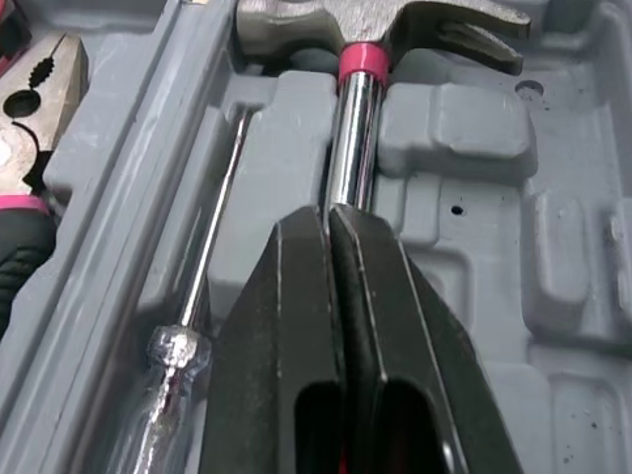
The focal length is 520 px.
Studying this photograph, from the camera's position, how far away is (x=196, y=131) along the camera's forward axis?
0.423 ft

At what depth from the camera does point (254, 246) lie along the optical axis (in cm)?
11.1

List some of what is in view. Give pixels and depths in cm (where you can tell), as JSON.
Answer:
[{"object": "hammer", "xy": [378, 18], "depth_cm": 13.1}, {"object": "clear-handled screwdriver", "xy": [169, 384]}]

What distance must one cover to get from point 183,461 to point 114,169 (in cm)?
6.9

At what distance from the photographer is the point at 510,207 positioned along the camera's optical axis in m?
0.120

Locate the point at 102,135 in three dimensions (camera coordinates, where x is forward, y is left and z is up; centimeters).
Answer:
(12.7, 5.4, 2.6)

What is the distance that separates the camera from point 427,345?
2.49 inches

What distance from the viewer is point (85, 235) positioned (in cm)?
11.4

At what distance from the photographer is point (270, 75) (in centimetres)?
14.7

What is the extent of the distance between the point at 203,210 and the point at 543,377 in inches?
3.21

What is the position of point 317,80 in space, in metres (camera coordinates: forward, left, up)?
(0.133, 0.000, 0.041)

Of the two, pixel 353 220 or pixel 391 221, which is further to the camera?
pixel 391 221

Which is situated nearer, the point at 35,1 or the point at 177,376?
the point at 177,376

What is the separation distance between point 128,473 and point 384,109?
0.099 meters

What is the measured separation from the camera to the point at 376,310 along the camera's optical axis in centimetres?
6.6

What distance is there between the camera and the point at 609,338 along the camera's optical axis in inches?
4.04

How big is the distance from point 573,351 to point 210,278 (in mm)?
78
